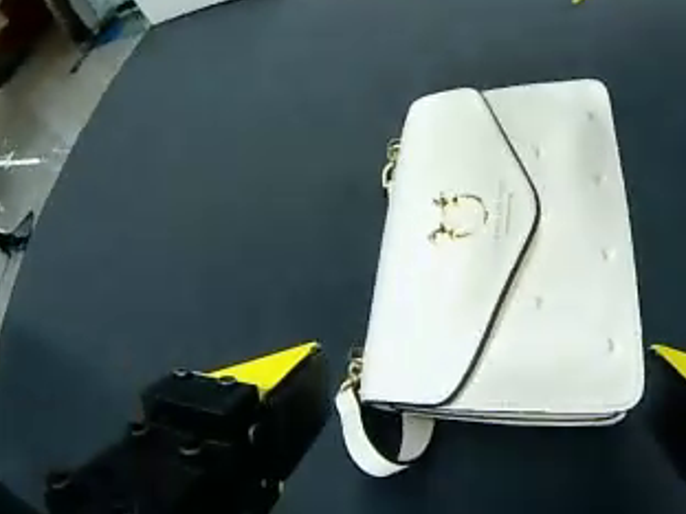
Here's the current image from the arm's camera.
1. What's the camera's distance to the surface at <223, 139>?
About 17.5 inches.
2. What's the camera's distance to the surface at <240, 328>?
About 13.3 inches.
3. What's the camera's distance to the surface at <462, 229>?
About 9.4 inches.
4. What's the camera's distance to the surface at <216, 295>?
About 14.2 inches.
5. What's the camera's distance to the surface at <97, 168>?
About 20.8 inches.
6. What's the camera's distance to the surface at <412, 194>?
About 10.5 inches.
